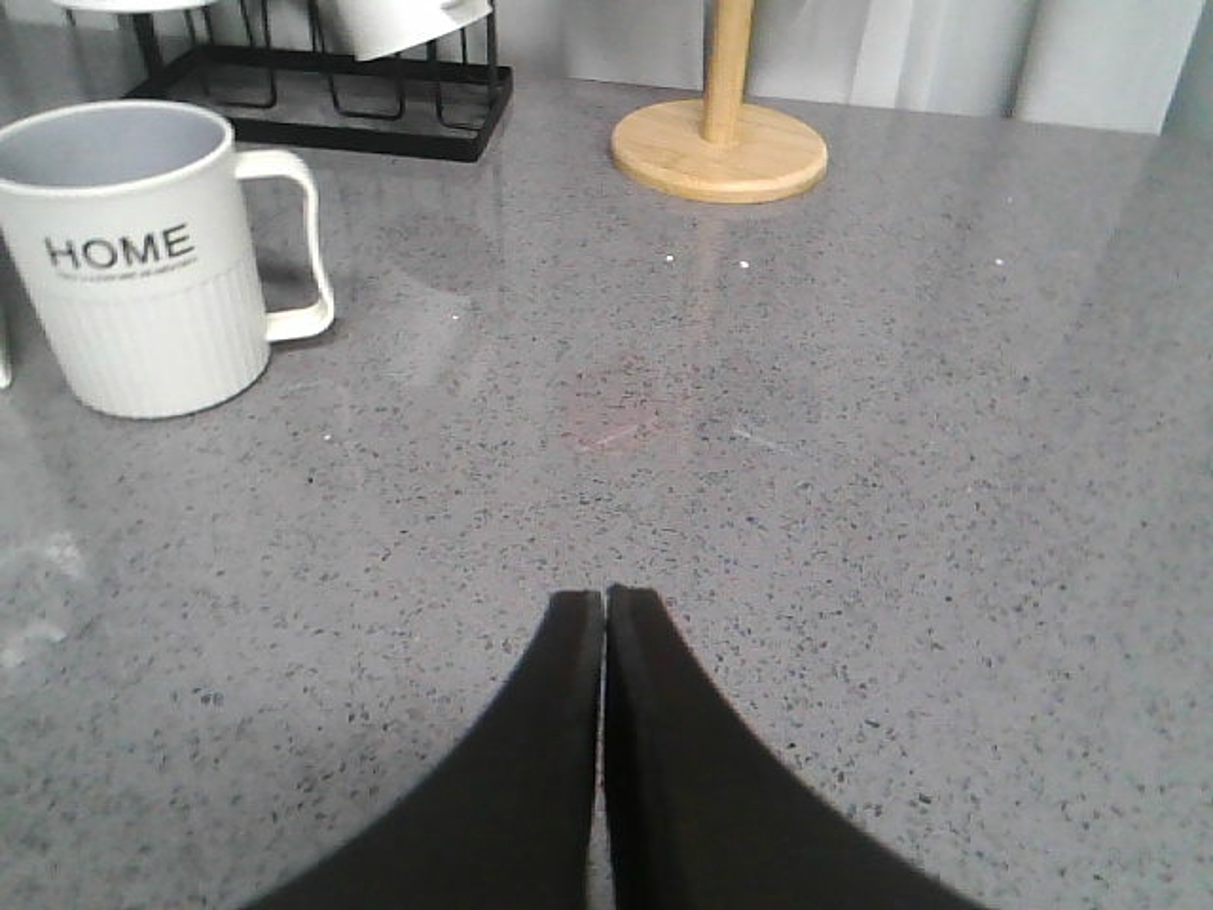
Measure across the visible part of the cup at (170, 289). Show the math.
Physical size ~ 12.0 cm
Endpoints: (142, 101), (189, 412)
Apparent size = sqrt((189 - 142)**2 + (412 - 101)**2) = 315 px
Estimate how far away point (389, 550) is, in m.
0.316
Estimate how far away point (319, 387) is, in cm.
38.3
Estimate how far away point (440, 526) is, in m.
0.326
